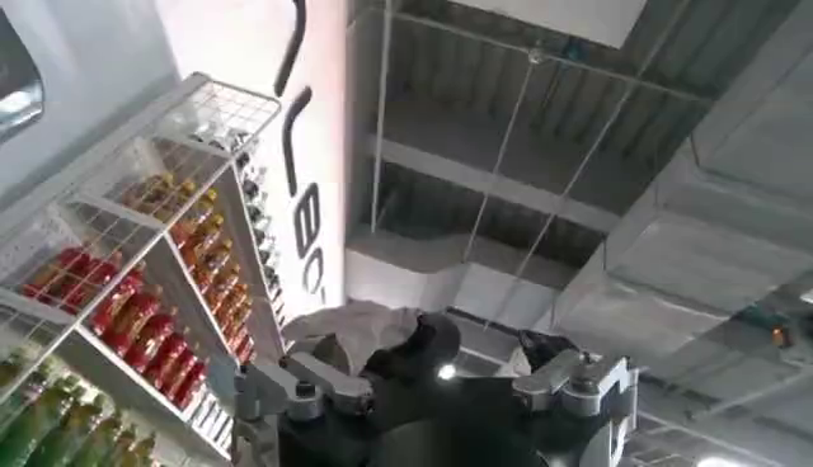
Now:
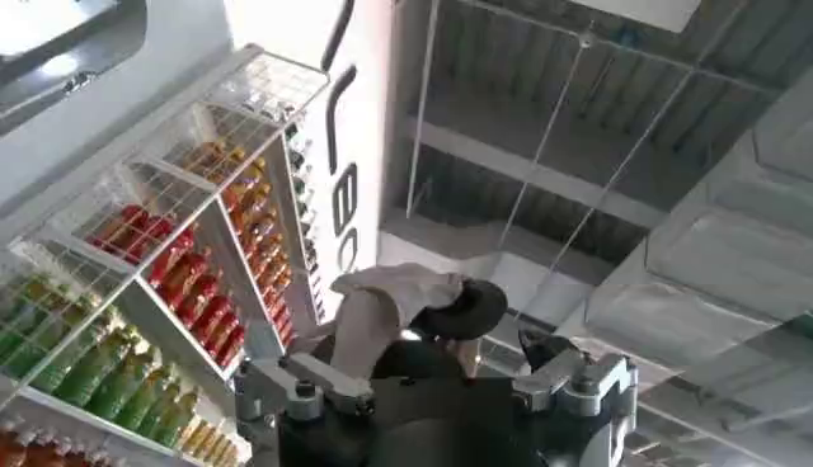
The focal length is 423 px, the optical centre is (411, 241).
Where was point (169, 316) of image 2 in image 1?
[117, 363]
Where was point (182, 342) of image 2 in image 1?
[133, 388]
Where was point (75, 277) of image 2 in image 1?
[5, 330]
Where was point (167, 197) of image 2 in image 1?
[108, 238]
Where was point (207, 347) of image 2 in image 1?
[163, 389]
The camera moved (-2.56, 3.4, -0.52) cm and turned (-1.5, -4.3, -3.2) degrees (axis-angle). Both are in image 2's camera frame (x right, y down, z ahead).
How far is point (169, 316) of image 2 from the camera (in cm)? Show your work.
Same point in image 1: (117, 363)
Lens distortion: small
With the camera's turn undone = (117, 363) rotated by (1.5, 4.3, 3.2) degrees = (158, 331)
Shift in y = 331 − 316 = 15 px
Pixels from centre = 331 − 241 = 90 px
Depth = (focal length × move down − pixels from centre × move ahead) ÷ shift = (423 × 3.4 − 90 × (-0.52)) ÷ 15 = (1438.2 − (-46.8)) ÷ 15 = 1485 ÷ 15 = 99.0 cm
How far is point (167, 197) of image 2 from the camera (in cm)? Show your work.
Same point in image 1: (108, 238)
Lens distortion: small
With the camera's turn undone = (108, 238) rotated by (1.5, 4.3, 3.2) degrees = (154, 212)
Shift in y = 212 − 197 = 15 px
Pixels from centre = 212 − 241 = -29 px
Depth = (focal length × move down − pixels from centre × move ahead) ÷ shift = (423 × 3.4 − (-29) × (-0.52)) ÷ 15 = (1438.2 − 15.08) ÷ 15 = 1423.12 ÷ 15 = 94.9 cm
